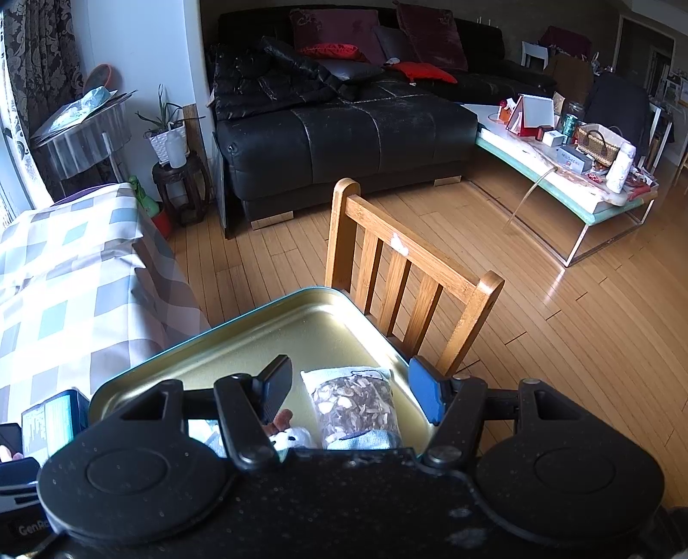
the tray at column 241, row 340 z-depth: 0.32 m
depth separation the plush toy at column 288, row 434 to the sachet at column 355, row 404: 0.03 m
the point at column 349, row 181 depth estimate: 0.38 m
